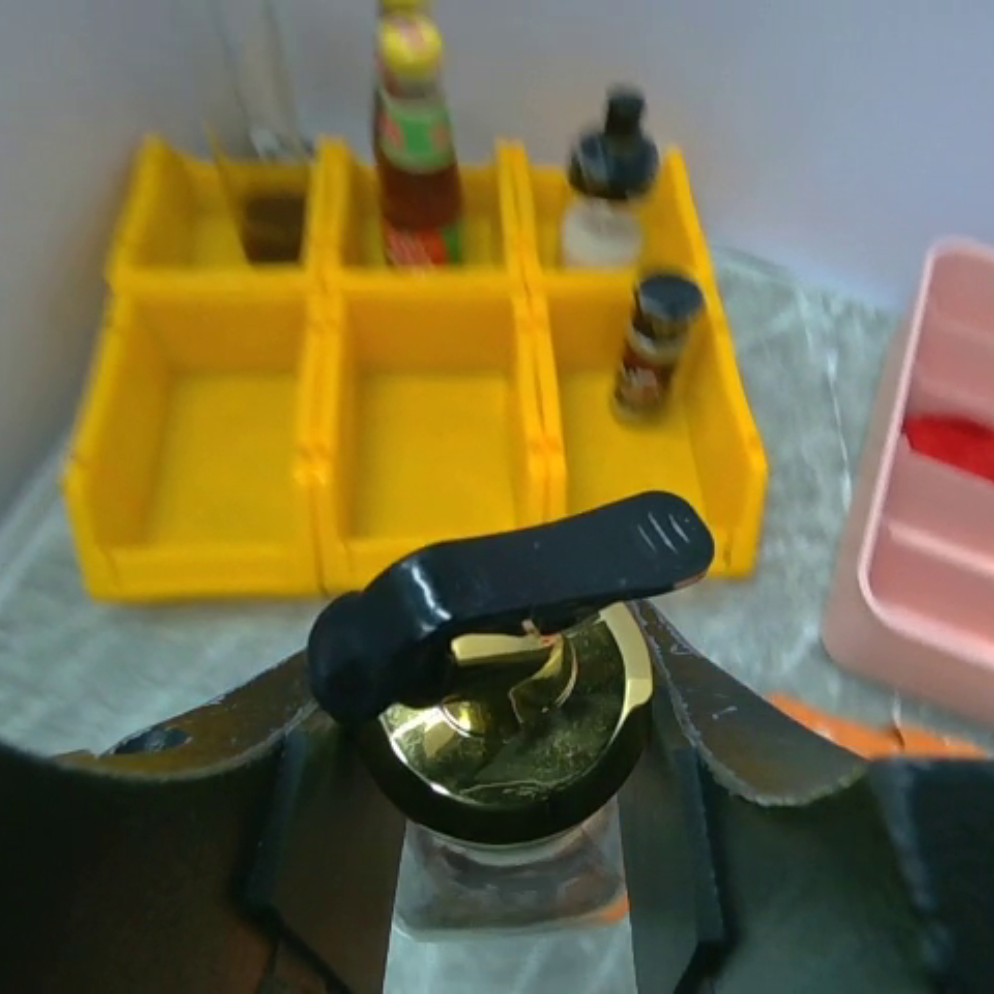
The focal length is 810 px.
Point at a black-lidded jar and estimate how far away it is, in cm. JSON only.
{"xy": [669, 299], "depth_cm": 46.1}
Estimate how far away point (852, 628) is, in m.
0.43
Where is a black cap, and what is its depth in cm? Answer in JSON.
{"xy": [614, 160], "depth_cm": 50.5}
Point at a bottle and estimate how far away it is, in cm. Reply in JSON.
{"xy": [421, 197], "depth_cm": 47.8}
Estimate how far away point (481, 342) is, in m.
0.52
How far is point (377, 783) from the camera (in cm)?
9.7
